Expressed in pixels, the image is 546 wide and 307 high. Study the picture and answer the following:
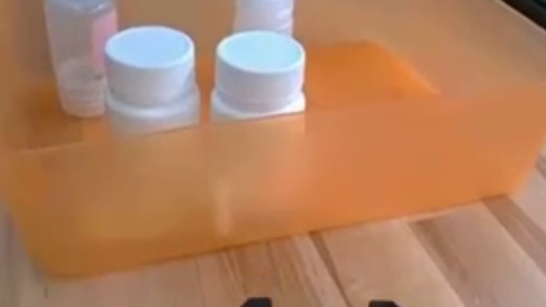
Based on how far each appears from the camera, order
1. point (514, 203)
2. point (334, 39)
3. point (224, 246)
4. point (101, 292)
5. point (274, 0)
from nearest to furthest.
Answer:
point (101, 292)
point (224, 246)
point (514, 203)
point (274, 0)
point (334, 39)

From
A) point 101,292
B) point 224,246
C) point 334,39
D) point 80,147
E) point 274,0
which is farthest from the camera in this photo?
point 334,39

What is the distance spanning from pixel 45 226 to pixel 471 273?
0.565 feet

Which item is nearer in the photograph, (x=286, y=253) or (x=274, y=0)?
(x=286, y=253)

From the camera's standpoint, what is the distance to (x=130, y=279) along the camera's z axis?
247mm

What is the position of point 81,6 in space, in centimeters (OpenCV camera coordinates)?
(-9.0, -6.8, 30.2)

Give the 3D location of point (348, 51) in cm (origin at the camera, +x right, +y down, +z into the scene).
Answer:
(4.9, -6.5, 41.8)

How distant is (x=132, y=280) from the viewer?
24.6 centimetres

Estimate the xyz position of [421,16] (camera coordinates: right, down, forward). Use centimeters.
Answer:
(9.0, -8.2, 39.0)

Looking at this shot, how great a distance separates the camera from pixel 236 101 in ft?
0.825

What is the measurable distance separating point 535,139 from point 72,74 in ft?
0.734

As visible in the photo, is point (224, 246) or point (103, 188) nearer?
point (103, 188)

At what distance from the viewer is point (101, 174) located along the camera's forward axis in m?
0.214

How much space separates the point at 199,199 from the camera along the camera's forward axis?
238 millimetres

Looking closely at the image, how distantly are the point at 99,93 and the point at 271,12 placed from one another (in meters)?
0.098

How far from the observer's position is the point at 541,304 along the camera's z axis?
250mm

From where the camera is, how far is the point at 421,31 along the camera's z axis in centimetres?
39.2

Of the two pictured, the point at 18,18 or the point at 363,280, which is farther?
the point at 18,18

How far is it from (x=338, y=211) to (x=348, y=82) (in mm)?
132

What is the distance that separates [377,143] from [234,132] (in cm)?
6.1

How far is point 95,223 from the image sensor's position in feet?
0.749

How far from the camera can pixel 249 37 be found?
0.259 metres

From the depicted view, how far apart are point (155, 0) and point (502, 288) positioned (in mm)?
245
